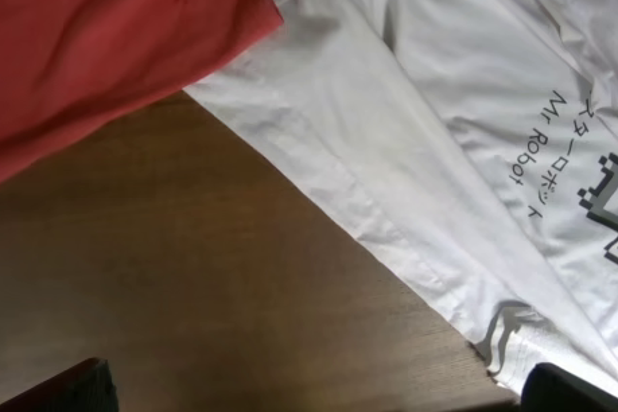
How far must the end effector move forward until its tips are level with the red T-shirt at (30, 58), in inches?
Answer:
9.7
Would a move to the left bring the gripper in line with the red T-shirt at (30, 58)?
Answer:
Yes
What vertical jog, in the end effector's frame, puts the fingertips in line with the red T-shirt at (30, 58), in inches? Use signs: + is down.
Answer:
-2.0
